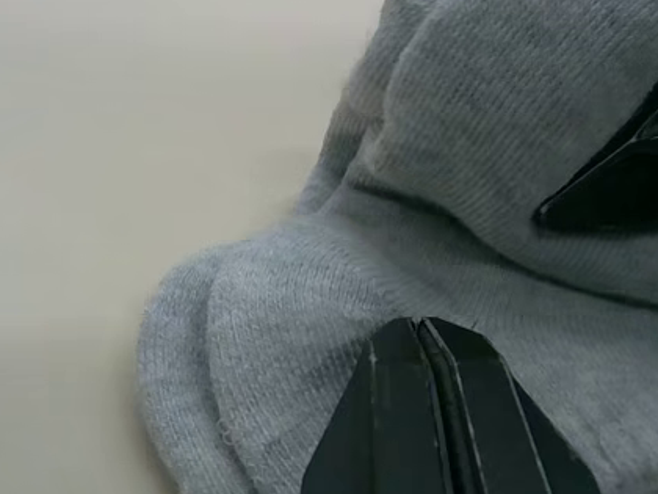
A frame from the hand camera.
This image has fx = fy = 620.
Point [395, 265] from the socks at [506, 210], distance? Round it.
Approximately 0.02 m.
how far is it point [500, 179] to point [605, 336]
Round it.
Approximately 0.04 m.
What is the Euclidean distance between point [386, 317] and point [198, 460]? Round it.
Approximately 0.04 m.
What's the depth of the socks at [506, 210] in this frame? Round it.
Approximately 0.11 m.
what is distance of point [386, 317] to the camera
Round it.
Approximately 0.10 m.
